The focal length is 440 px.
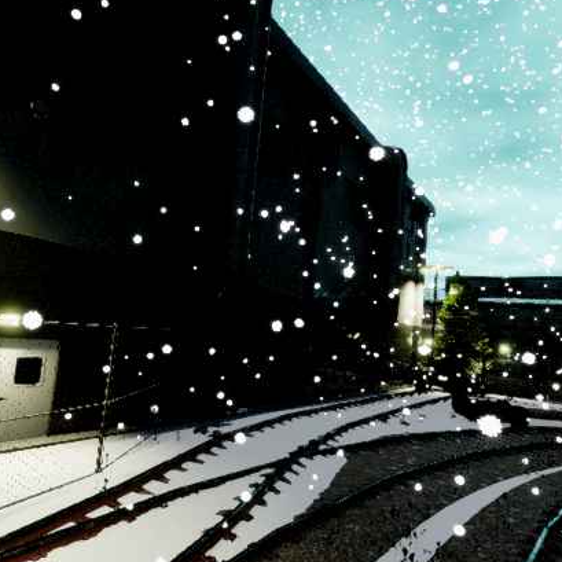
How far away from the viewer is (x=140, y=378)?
43.9ft

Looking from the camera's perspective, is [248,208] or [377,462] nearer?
[377,462]

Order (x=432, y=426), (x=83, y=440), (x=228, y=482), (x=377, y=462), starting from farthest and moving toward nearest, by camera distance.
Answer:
1. (x=432, y=426)
2. (x=377, y=462)
3. (x=83, y=440)
4. (x=228, y=482)

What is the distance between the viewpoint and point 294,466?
1026 centimetres

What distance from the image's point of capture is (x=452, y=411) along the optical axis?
25137 millimetres

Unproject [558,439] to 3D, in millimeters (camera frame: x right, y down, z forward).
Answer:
(5744, 3324, 9822)

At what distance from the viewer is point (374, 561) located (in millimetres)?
6757

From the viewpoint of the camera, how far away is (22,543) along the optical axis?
203 inches

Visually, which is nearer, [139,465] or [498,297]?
[139,465]

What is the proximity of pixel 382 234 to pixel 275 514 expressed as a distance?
25.9m

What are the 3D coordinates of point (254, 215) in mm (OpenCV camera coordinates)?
(-1185, -2778, 18663)

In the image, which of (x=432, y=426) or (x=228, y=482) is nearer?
(x=228, y=482)

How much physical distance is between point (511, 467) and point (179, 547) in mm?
11267

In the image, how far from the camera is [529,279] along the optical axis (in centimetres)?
4143

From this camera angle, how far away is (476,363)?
117ft

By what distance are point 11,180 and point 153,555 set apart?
879 cm

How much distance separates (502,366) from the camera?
3888 centimetres

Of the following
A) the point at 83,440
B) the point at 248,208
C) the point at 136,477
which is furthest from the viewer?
the point at 248,208

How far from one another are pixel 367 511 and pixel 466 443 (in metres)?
9.22

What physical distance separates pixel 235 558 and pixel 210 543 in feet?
2.14

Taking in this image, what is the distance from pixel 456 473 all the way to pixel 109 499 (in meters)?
9.02

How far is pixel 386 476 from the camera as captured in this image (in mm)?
10095

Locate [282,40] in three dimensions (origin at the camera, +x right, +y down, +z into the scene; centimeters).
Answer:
(-3, -994, 1847)
